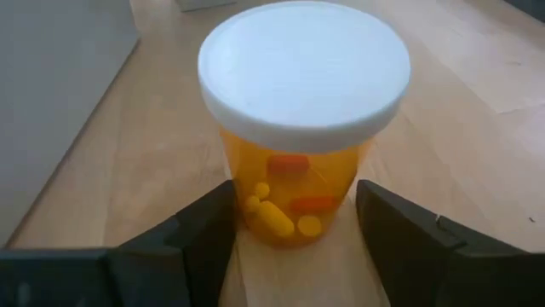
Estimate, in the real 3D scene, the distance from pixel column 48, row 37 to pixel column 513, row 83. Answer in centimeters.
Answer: 22.5 cm.
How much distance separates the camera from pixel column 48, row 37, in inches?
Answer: 4.3 in.
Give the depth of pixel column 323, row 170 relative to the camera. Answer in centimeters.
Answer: 6.7 cm.
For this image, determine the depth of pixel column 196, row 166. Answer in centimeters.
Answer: 12.2 cm.
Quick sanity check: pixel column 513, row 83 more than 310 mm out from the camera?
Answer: No.
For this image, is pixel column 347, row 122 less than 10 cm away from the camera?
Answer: Yes.
